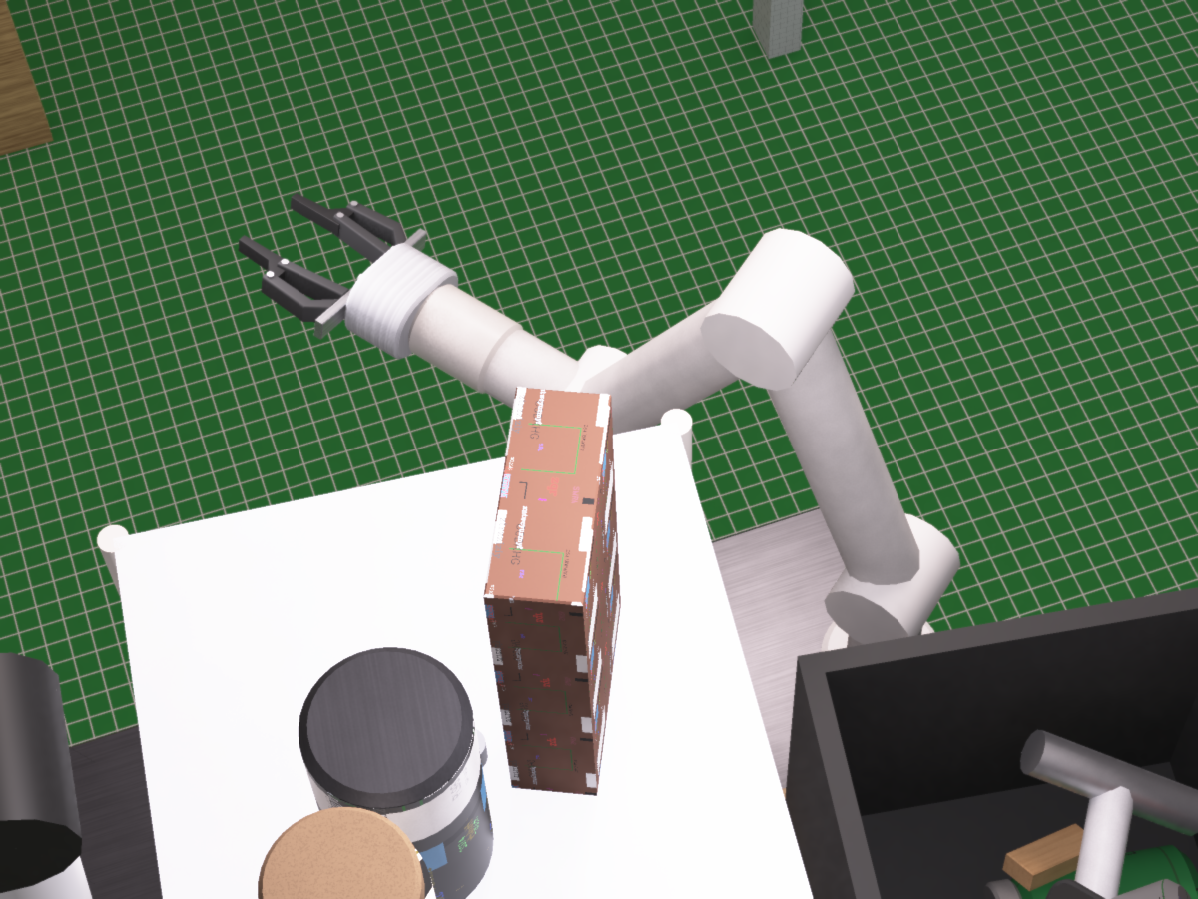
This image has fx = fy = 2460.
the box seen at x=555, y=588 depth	0.89 meters.
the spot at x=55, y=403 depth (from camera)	2.86 meters.
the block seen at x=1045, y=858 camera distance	1.44 meters.
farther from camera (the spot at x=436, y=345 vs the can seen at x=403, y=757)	The spot at x=436, y=345.
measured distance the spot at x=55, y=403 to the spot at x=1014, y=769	1.62 meters.
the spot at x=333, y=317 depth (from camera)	1.53 meters.
